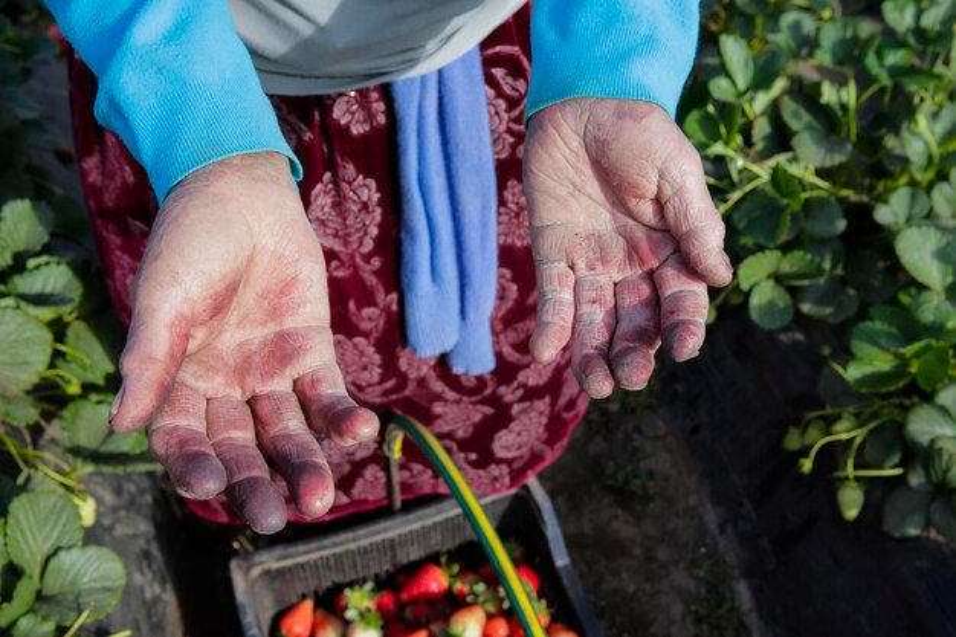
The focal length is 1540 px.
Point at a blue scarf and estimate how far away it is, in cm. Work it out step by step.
Position in the image: (446, 213)
Opposite edges: (443, 69), (455, 371)
Apparent size = sqrt((455 - 443)^2 + (371 - 69)^2) = 302 px
Actual size: about 23.0 cm
Distance = focal length * actual size / apparent size = 1540 * 23.0 / 302 = 117.3 cm
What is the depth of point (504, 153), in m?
1.179
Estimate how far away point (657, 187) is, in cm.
100.0
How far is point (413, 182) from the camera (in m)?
1.149
